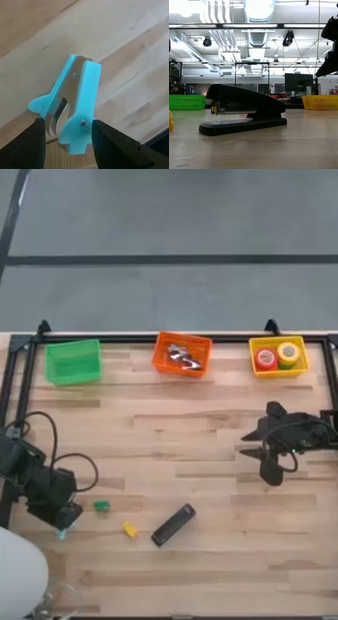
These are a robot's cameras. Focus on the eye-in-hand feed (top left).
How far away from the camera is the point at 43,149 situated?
0.090 meters

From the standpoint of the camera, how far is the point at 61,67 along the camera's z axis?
4.60 inches

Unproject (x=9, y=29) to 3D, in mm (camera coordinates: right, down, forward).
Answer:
(-35, -26, 86)

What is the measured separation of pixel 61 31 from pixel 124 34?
4.6cm

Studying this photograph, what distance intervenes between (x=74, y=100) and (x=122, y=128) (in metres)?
0.125

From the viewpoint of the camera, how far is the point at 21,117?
12.4cm

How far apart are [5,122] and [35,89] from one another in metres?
0.031

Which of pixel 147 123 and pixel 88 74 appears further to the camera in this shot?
pixel 147 123

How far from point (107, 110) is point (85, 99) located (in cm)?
7.6

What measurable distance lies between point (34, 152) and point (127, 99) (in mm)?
123

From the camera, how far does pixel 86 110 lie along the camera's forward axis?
0.338 feet

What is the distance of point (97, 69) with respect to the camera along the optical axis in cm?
10.8

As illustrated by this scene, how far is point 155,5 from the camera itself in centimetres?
12.7

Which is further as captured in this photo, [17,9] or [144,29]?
[144,29]

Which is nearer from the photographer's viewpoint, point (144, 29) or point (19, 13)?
point (19, 13)

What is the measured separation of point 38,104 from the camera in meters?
0.120

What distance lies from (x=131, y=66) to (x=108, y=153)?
0.084 meters

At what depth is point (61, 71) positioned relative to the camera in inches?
4.68

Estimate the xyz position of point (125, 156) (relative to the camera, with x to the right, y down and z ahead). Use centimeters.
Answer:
(1.4, 2.5, 6.9)

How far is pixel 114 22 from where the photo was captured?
0.118 metres

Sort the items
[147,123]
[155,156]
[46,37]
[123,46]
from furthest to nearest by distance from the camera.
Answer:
[147,123], [123,46], [46,37], [155,156]

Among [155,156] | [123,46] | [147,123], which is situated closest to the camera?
[155,156]

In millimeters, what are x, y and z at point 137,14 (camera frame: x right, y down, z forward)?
(31, -42, 124)
